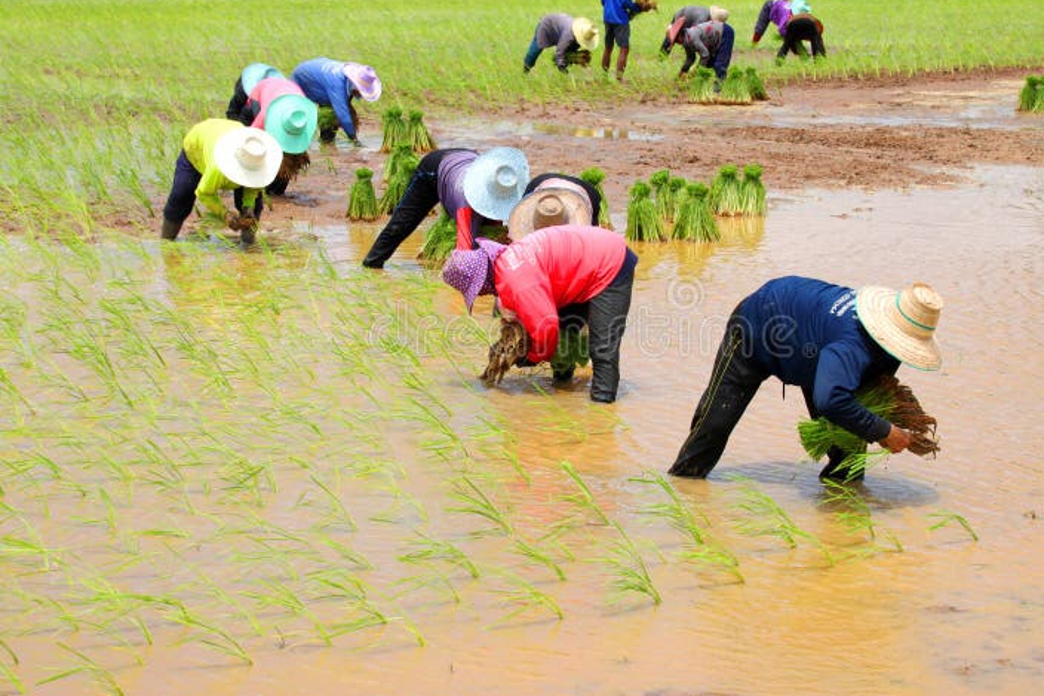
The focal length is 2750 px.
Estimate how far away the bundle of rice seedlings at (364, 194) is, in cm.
1942.2
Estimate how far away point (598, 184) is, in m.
16.73
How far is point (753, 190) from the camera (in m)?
20.00
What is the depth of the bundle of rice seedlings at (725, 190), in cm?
1998.4
